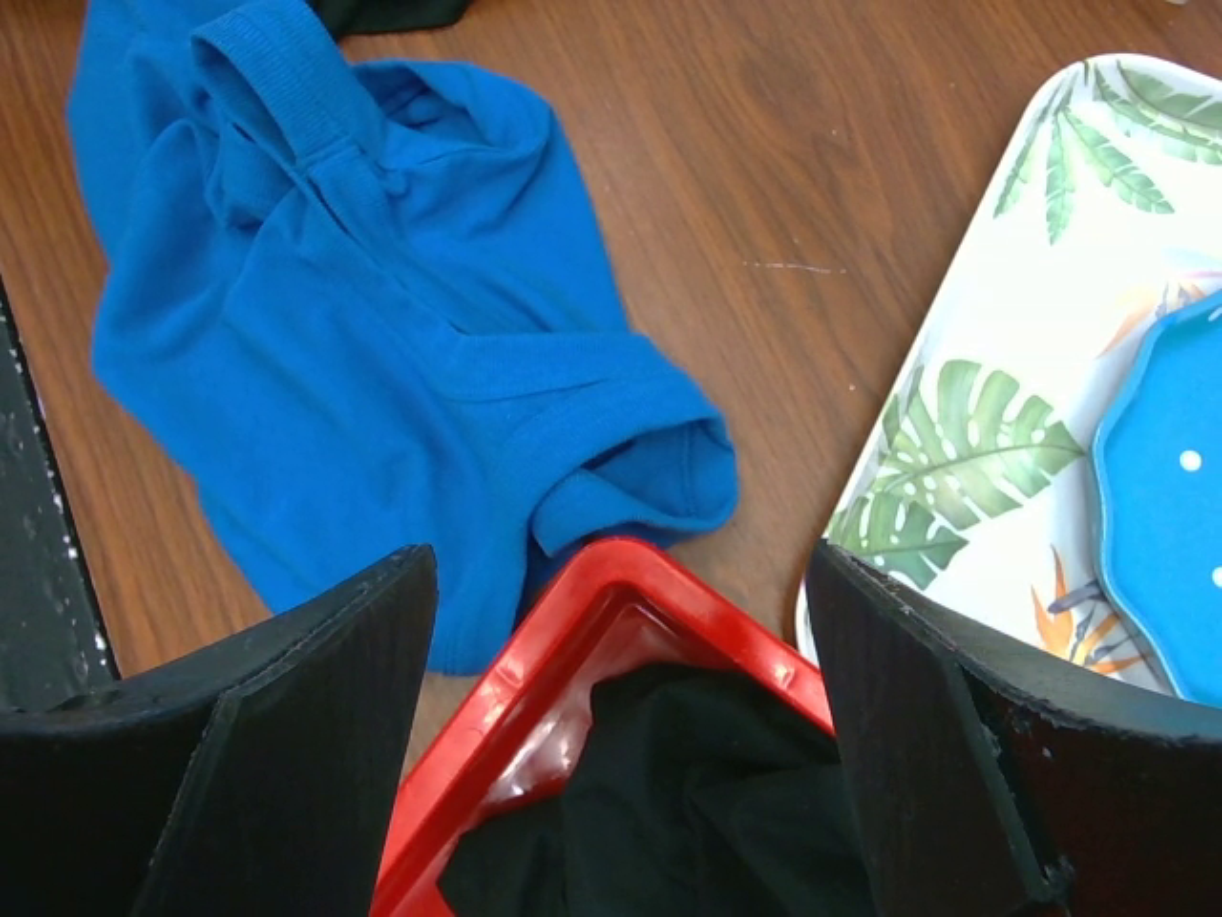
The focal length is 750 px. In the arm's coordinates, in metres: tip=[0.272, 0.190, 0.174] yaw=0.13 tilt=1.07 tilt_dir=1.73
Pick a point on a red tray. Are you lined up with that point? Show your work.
Red tray: at (575, 631)
Going straight down, the gripper lands at: (636, 579)
Offset right in the image ≈ -0.021 m
Offset up in the image ≈ -0.016 m
Image right, in the arm's axes = (cos(yaw), sin(yaw)) = (cos(0.13), sin(0.13)) = (0.992, 0.130)
Image up, in the arm's axes = (-sin(yaw), cos(yaw)) = (-0.130, 0.992)
Move = offset right × image right + offset up × image up = -0.021 × (0.992, 0.130) + (-0.016) × (-0.130, 0.992) = (-0.019, -0.019) m
Target = tip + move = (0.272, 0.190) + (-0.019, -0.019) = (0.253, 0.171) m
Distance to move = √((-0.019)² + (-0.019)²) = 0.027 m
Lined up (within 0.02 m)? 0.027 ≥ 0.02, so no
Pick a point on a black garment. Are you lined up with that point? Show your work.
Black garment: at (701, 807)
Going straight down, the gripper lands at: (636, 579)
Offset right in the image ≈ 0.020 m
Offset up in the image ≈ -0.072 m
Image right, in the arm's axes = (cos(yaw), sin(yaw)) = (cos(0.13), sin(0.13)) = (0.992, 0.130)
Image up, in the arm's axes = (-sin(yaw), cos(yaw)) = (-0.130, 0.992)
Move = offset right × image right + offset up × image up = 0.020 × (0.992, 0.130) + (-0.072) × (-0.130, 0.992) = (0.029, -0.069) m
Target = tip + move = (0.272, 0.190) + (0.029, -0.069) = (0.301, 0.121) m
Distance to move = √(0.029² + (-0.069)²) = 0.075 m
Lined up (within 0.02 m)? 0.075 ≥ 0.02, so no
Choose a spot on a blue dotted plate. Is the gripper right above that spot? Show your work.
Blue dotted plate: at (1156, 453)
Going straight down, the gripper lands at: (636, 579)
Offset right in the image ≈ 0.198 m
Offset up in the image ≈ 0.051 m
Image right, in the arm's axes = (cos(yaw), sin(yaw)) = (cos(0.13), sin(0.13)) = (0.992, 0.130)
Image up, in the arm's axes = (-sin(yaw), cos(yaw)) = (-0.130, 0.992)
Move = offset right × image right + offset up × image up = 0.198 × (0.992, 0.130) + 0.051 × (-0.130, 0.992) = (0.190, 0.076) m
Target = tip + move = (0.272, 0.190) + (0.190, 0.076) = (0.462, 0.266) m
Distance to move = √(0.190² + 0.076²) = 0.205 m
Lined up (within 0.02 m)? 0.205 ≥ 0.02, so no
